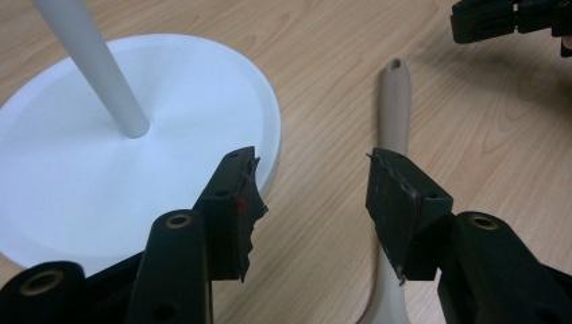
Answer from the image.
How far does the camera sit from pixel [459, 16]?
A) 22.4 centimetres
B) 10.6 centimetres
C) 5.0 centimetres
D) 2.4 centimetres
A

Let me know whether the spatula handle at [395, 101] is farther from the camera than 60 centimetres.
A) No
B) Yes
A

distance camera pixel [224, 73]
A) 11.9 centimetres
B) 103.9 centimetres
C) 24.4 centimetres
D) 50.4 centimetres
C

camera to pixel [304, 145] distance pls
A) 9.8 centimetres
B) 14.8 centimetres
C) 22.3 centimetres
C

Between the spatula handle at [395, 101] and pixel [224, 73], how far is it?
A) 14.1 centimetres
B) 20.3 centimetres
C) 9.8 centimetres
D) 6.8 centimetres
A

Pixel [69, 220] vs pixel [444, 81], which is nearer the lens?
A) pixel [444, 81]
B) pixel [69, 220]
B

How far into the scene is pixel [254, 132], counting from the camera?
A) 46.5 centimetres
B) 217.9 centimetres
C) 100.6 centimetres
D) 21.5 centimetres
D

